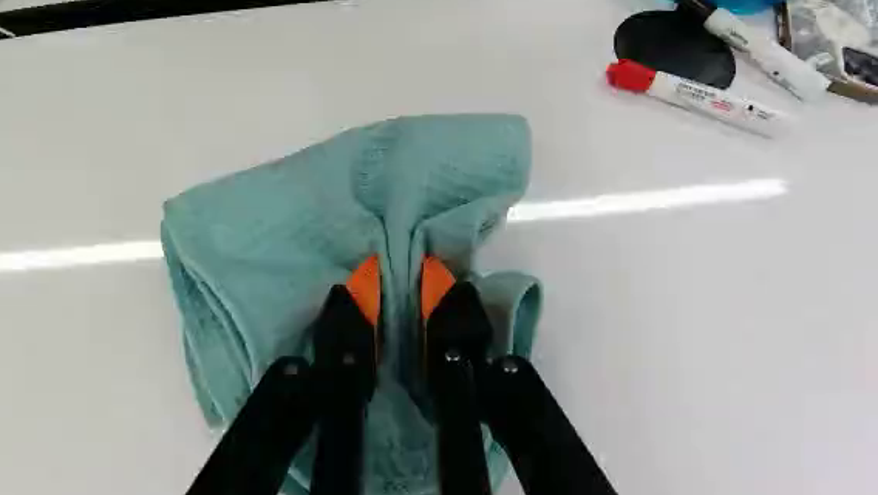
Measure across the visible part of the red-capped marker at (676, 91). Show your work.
Actual size ≈ 11.9 cm
Edges: (608, 69), (783, 126)
Size in the image = √((783 − 608)² + (126 − 69)²) = 184 px
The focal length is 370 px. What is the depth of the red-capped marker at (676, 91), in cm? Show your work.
Depth = focal length × actual size ÷ size in the image = 370 × 11.9 ÷ 184 = 23.9 cm
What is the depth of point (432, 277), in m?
0.141
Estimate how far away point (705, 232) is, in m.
0.223
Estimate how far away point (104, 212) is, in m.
0.231
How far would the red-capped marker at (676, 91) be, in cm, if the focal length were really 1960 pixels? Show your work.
Depth = focal length × actual size ÷ size in the image = 1960 × 11.9 ÷ 184 = 126.8 cm
